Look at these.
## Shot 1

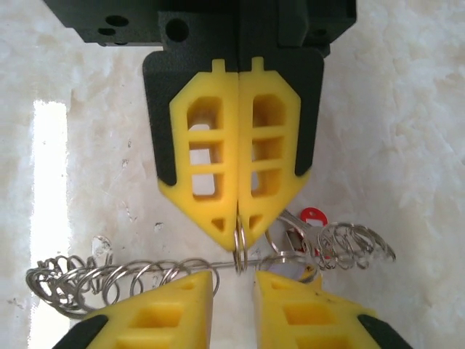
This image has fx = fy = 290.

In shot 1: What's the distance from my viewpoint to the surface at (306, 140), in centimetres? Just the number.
9

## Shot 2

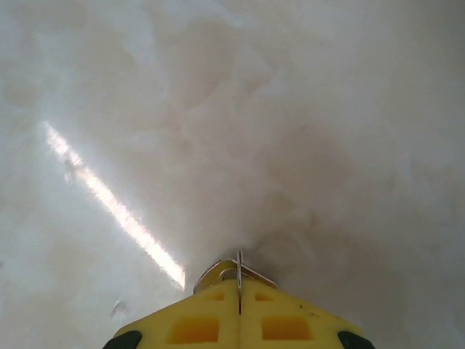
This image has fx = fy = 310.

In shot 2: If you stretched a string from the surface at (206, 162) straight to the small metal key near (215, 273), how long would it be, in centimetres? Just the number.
4

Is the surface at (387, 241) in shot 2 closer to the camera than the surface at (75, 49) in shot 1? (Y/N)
Y

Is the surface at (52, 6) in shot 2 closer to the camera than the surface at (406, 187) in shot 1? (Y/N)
Y

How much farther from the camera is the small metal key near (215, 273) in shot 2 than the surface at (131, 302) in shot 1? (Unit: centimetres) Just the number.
3

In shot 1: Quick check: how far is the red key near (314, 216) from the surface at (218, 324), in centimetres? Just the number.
11

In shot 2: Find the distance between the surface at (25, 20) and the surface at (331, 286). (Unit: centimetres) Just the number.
13

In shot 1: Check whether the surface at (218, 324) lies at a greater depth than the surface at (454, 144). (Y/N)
N

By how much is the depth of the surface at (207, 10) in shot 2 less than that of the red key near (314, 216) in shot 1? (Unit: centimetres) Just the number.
14

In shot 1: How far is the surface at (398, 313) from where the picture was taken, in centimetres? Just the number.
23

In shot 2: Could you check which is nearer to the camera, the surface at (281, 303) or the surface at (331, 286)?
surface at (281, 303)

